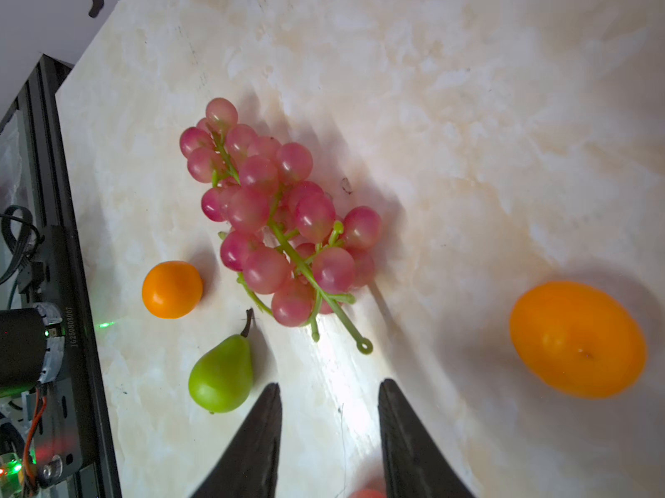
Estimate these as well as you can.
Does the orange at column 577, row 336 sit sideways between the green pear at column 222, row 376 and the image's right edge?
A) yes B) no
A
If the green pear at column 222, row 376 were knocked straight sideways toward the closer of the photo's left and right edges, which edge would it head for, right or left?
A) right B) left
B
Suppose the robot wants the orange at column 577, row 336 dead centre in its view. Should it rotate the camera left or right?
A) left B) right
B
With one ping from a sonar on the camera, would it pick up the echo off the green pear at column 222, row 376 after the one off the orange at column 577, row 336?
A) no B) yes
B
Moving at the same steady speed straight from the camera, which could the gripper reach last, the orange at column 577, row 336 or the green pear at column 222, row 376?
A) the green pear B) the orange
A
